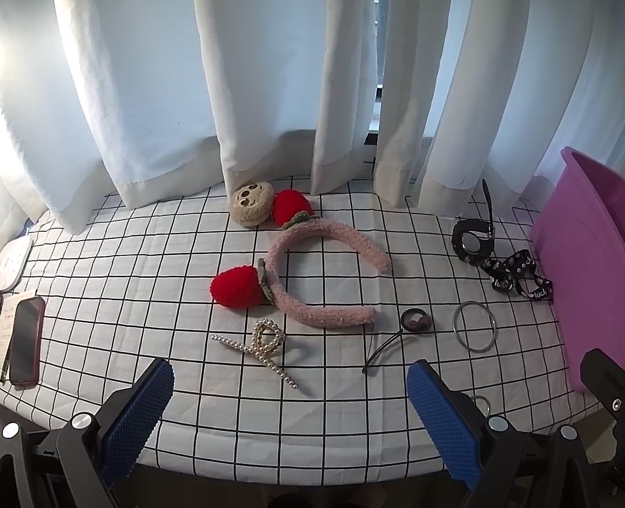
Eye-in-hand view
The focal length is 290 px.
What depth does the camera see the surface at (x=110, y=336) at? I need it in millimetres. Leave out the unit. 319
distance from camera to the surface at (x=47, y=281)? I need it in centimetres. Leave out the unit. 36.5
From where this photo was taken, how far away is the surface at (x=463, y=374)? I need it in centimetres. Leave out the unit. 30.4
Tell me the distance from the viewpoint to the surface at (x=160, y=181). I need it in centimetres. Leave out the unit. 42.2
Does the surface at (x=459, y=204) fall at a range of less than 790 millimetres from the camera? yes
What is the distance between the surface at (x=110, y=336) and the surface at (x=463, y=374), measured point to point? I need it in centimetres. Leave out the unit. 46.9
